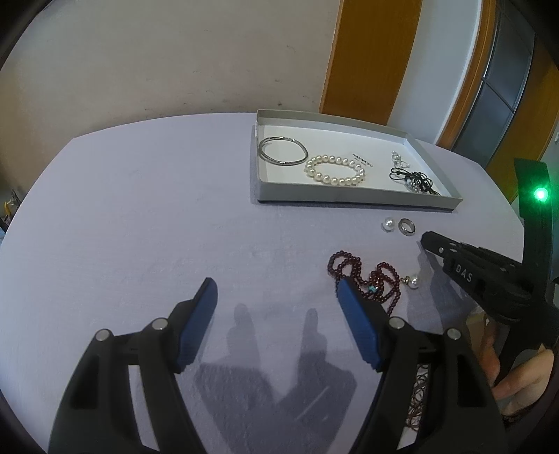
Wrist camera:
<question>7 cm — is point (131, 311) closer than that to the camera? (yes/no)</question>
<answer>no</answer>
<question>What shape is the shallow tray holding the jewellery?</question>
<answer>Rectangular</answer>
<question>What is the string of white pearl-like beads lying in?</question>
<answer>A shallow white tray</answer>
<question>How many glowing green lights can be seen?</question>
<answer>One</answer>
<question>How far into the scene is the pale wall @ (174, 63), counting from the camera? A rough figure will do.</question>
<answer>about 28 cm</answer>
